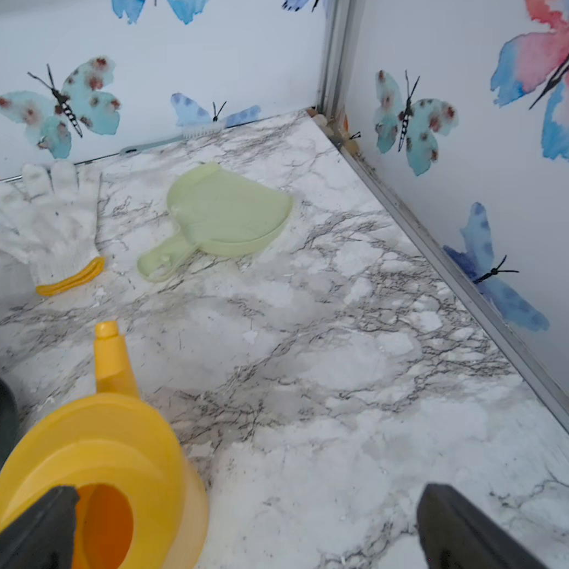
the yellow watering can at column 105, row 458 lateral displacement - 72 mm to the left
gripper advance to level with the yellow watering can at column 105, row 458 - 67 mm
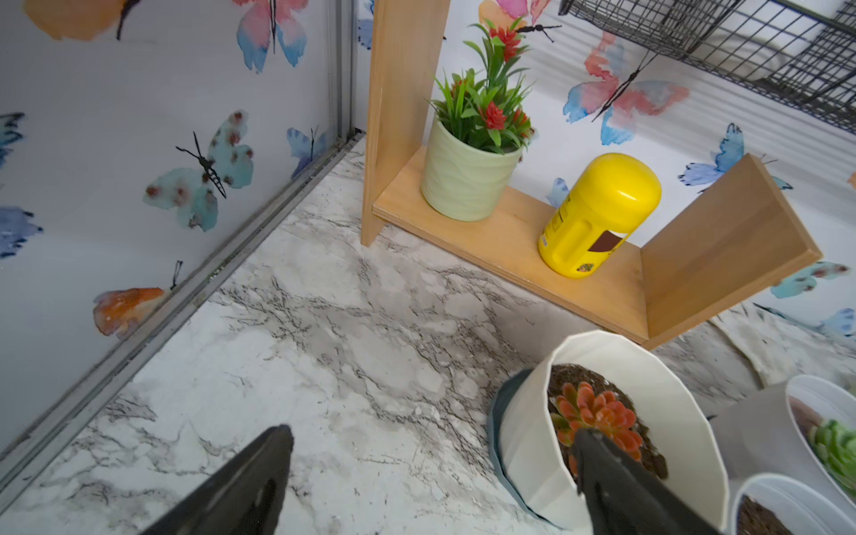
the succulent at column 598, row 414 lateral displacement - 125 mm to the right
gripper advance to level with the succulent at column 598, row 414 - 94 mm
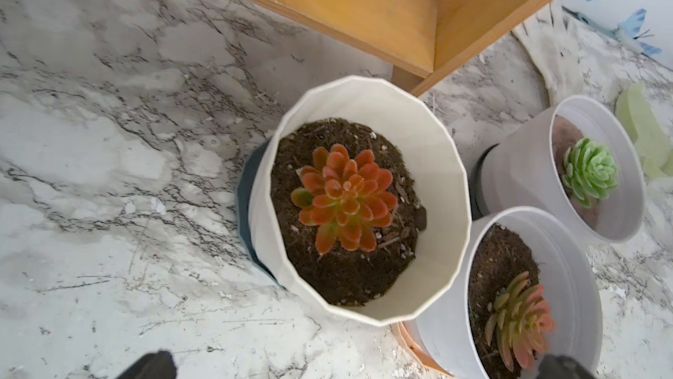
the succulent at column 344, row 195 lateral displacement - 6 mm to the left
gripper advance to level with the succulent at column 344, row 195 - 138 mm
